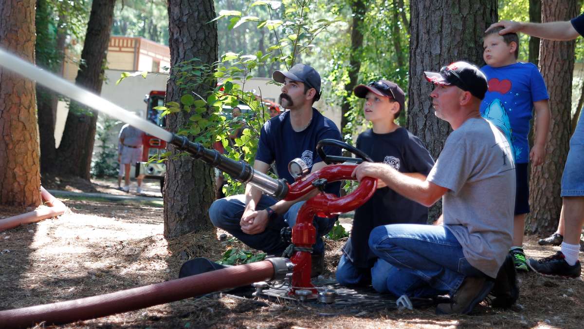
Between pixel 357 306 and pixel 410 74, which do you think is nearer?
pixel 357 306

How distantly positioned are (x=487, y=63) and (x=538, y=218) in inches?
141

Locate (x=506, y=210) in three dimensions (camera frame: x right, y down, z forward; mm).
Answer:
(1151, 245, 3371)

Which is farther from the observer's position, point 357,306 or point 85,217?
point 85,217

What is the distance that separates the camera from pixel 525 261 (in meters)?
4.75

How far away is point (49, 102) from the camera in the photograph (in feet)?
47.7

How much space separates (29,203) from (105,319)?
475 cm

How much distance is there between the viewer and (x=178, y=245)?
566 cm

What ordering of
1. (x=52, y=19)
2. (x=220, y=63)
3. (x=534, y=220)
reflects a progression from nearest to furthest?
(x=220, y=63) → (x=534, y=220) → (x=52, y=19)

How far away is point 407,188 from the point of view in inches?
131

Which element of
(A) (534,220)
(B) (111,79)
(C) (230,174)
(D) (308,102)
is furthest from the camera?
(B) (111,79)

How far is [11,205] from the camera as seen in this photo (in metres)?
7.45

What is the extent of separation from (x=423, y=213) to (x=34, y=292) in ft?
8.84

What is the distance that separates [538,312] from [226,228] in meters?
2.13

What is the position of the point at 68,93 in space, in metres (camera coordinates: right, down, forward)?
(-0.84, -0.26, 2.36)

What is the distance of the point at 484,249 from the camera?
10.9 ft

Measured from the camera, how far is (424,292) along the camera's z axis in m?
3.80

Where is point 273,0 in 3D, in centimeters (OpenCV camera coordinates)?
(-17, -149, 573)

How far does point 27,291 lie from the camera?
4285 mm

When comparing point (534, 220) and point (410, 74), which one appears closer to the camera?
point (410, 74)

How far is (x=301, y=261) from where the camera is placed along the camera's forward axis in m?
3.70

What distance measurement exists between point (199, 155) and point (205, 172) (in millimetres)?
2876

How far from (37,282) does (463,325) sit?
3028 mm
